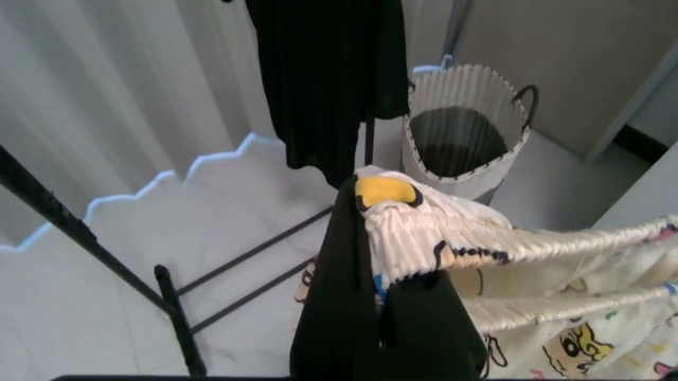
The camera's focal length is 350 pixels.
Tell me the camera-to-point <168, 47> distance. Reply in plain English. Point <168, 47> sits about 108.2 cm away.
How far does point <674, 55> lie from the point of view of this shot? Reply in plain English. Point <674, 55> sits about 107.3 cm away.
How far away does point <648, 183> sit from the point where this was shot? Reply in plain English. 80.1 cm.
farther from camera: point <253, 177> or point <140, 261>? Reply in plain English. The farther one is point <253, 177>.
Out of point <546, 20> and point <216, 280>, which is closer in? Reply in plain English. Closer: point <216, 280>
